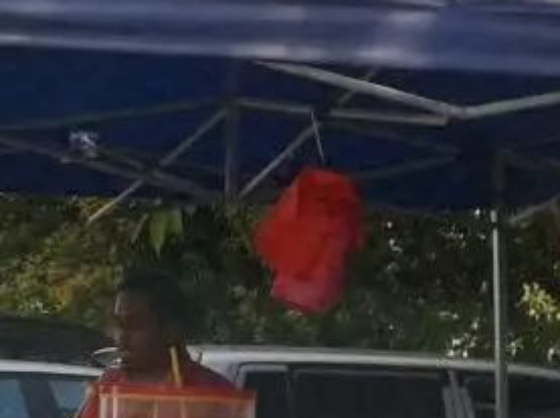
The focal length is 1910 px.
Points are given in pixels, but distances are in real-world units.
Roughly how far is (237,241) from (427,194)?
3.90 meters

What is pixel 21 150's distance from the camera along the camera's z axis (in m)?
6.96

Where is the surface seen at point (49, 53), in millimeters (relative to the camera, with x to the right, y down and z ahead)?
(-689, -466, 5687)

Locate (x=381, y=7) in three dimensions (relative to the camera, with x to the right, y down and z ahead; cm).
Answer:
(24, -48, 454)

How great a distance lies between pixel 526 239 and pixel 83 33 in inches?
330

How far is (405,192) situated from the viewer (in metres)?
7.73

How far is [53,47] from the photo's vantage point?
439 cm

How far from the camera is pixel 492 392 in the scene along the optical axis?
8.50 meters

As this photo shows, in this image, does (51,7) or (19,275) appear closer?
(51,7)

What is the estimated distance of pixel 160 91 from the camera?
643 centimetres

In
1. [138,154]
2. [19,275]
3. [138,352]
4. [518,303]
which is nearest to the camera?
[138,352]

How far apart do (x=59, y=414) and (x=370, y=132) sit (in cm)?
272

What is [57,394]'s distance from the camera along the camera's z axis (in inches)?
350

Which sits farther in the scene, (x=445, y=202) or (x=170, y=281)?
(x=445, y=202)

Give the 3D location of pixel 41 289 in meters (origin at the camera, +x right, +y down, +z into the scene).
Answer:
(-1.94, 0.66, 15.46)

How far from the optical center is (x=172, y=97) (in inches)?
255

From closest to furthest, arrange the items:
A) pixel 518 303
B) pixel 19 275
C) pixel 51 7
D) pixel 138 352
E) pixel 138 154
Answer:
pixel 51 7 → pixel 138 352 → pixel 138 154 → pixel 518 303 → pixel 19 275

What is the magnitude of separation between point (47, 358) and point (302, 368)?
272cm

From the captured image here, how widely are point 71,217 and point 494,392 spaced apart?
5.82 m

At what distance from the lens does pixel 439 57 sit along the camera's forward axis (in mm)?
4518

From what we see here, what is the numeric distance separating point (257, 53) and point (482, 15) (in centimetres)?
55

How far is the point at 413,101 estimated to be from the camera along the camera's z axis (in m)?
4.99

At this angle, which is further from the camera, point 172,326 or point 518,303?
point 518,303
